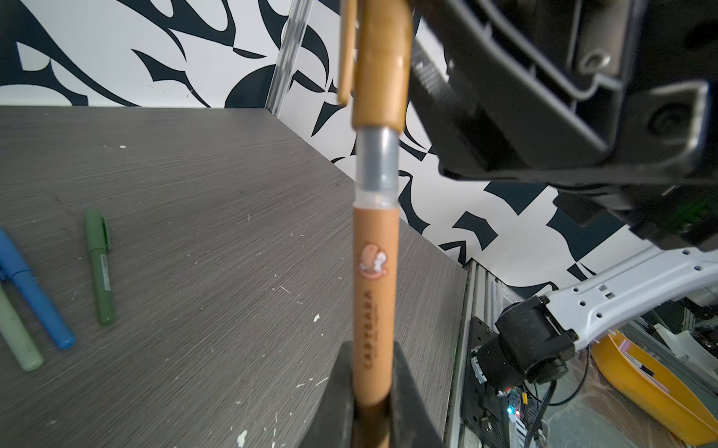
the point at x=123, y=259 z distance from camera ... 0.28 m
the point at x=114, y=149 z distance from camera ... 0.38 m
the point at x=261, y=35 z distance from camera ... 0.63 m
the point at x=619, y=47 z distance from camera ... 0.07 m
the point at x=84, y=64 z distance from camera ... 0.41 m
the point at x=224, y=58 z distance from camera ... 0.59 m
